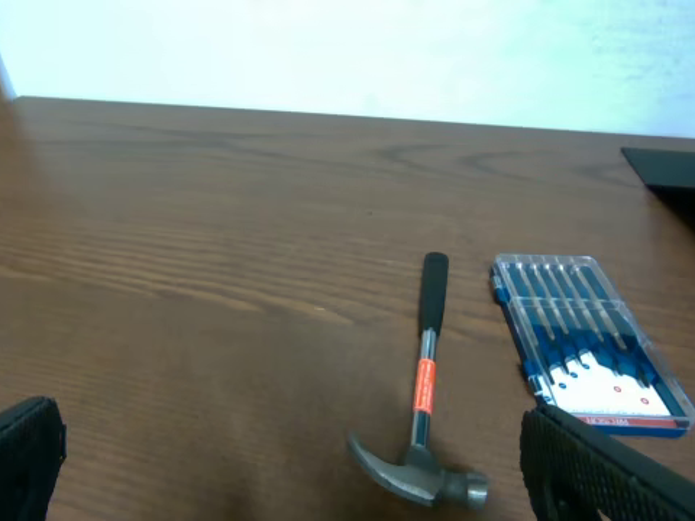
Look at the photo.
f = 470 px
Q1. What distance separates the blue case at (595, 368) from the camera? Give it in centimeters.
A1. 26.5cm

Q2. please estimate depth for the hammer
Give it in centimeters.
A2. 21.1cm

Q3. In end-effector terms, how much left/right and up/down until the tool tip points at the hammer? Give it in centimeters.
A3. 5.6cm right; 10.9cm down

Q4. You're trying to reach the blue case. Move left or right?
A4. right

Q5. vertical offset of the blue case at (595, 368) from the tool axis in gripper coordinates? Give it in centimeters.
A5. 9.9cm down

